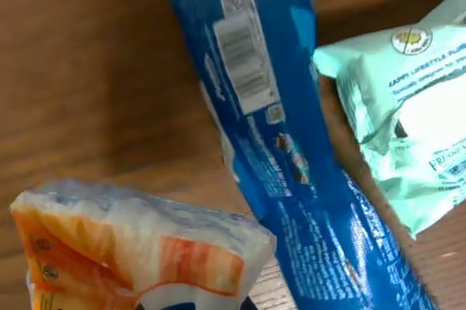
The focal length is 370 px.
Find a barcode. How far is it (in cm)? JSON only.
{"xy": [243, 52], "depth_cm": 13.6}
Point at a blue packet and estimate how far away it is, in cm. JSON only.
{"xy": [368, 309], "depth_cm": 14.3}
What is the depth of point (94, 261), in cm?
9.7
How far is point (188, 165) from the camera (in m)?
0.18
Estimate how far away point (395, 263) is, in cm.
13.6
